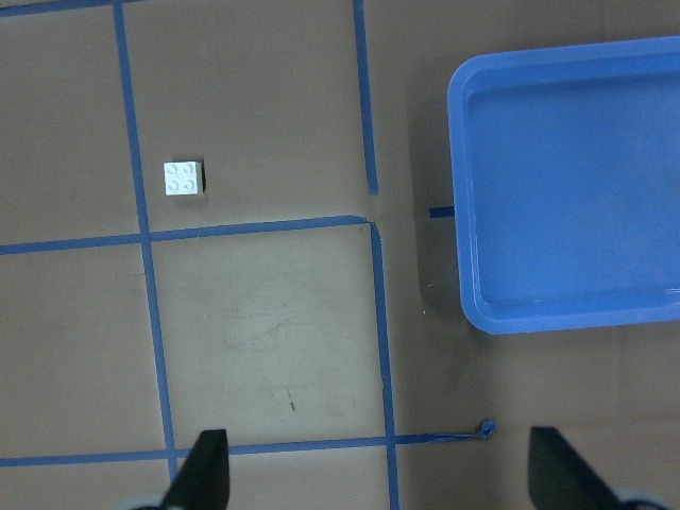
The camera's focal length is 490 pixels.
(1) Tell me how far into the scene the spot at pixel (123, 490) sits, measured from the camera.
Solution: That's 0.551 m.
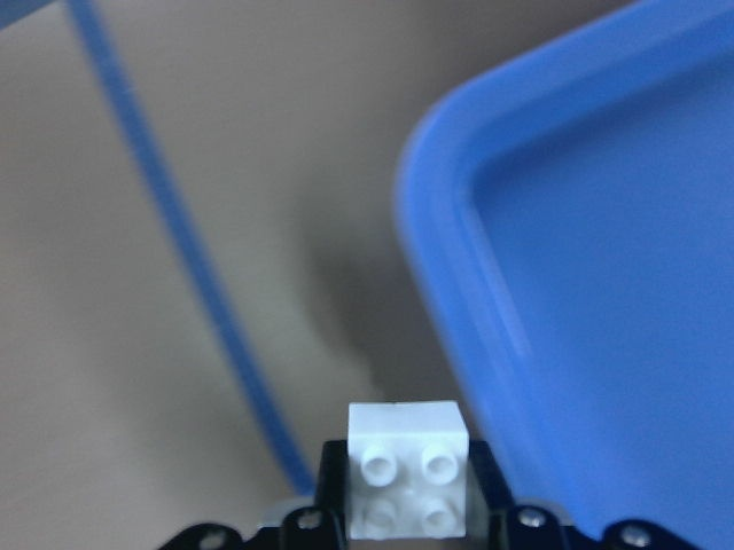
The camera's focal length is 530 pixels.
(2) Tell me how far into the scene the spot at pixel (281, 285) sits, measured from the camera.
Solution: That's 0.205 m.
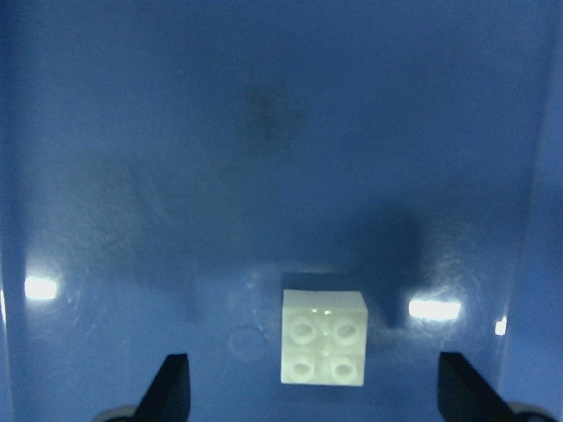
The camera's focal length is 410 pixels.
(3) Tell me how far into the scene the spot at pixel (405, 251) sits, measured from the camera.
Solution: That's 0.195 m.
